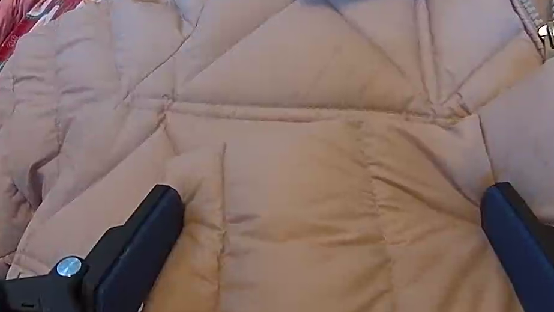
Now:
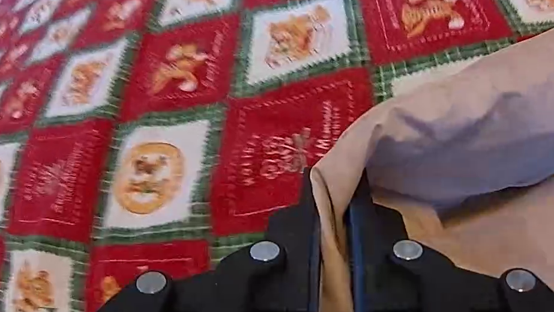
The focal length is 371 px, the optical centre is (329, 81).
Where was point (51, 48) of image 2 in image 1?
out of view
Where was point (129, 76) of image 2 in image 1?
out of view
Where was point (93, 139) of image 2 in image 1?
out of view
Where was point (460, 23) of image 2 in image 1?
out of view
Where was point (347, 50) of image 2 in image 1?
out of view
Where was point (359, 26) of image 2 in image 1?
out of view
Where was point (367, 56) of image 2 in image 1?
out of view
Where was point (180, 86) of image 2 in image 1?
out of view
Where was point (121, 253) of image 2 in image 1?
out of view
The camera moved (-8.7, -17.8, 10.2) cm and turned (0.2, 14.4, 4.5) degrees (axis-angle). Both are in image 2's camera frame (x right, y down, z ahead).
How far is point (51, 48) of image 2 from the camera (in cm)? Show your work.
Match in image 1: out of view, so can't triangulate
Depth ≈ 31.9 cm
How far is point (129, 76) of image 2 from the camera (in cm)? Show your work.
Match in image 1: out of view, so can't triangulate
Depth ≈ 26.9 cm
